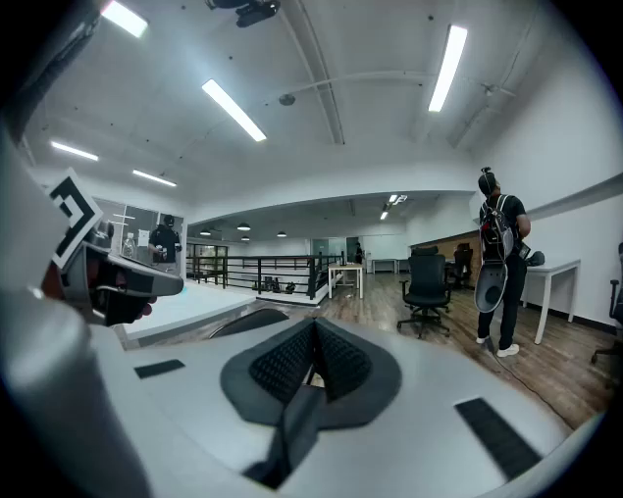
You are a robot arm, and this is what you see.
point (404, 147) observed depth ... 2.46 meters
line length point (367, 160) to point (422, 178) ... 1.19 meters
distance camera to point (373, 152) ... 2.68 meters
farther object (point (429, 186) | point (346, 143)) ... point (346, 143)
